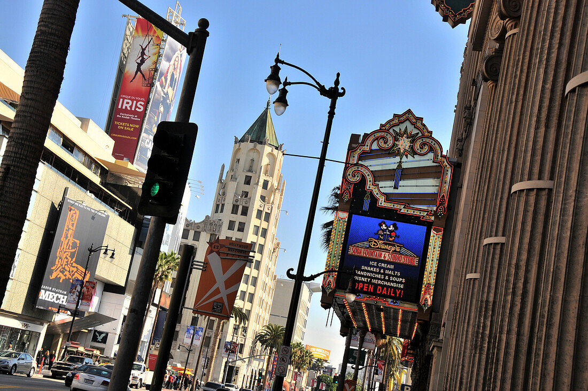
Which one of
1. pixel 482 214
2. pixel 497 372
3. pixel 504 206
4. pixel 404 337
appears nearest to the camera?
pixel 497 372

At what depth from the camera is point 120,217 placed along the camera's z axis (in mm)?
77812

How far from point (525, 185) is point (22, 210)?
22.4 feet

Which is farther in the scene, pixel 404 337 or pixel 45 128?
pixel 404 337

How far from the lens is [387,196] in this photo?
26.6 meters

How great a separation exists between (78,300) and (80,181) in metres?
21.0

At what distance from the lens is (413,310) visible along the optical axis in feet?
83.4

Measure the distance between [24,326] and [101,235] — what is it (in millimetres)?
12962

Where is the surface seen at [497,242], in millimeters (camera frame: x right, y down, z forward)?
(3221, 735, 9766)

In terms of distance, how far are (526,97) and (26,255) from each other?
57.0 meters

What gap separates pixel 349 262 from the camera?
85.1 feet

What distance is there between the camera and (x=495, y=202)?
1043 cm

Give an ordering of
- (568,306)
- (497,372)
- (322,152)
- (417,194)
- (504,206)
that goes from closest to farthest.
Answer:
(568,306) < (497,372) < (504,206) < (322,152) < (417,194)

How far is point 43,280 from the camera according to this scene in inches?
2411

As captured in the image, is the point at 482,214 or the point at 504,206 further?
the point at 482,214

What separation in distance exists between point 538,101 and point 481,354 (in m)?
3.73

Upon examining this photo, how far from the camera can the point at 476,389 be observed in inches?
354

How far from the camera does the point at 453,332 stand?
1362 centimetres

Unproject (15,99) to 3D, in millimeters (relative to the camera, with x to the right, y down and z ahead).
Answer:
(-25983, -8968, 57625)

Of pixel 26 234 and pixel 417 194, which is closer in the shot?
pixel 417 194

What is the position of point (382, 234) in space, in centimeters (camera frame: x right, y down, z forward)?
(373, 164, 2605)

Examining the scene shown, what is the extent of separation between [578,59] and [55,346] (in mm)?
73790

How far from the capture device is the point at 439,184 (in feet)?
85.7
